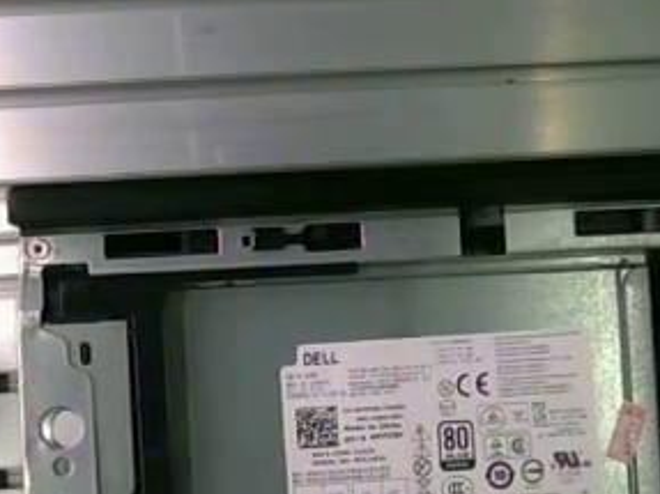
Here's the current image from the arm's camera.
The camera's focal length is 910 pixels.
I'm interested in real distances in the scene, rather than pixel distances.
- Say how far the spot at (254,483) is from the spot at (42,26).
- 24.6 centimetres
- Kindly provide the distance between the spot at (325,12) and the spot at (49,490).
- 25.9 centimetres
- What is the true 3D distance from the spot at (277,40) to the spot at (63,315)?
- 21.8 centimetres
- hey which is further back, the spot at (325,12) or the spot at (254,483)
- the spot at (325,12)
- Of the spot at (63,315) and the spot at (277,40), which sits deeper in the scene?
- the spot at (277,40)
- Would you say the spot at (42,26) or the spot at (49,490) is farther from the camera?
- the spot at (42,26)
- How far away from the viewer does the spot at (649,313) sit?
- 23.4 centimetres
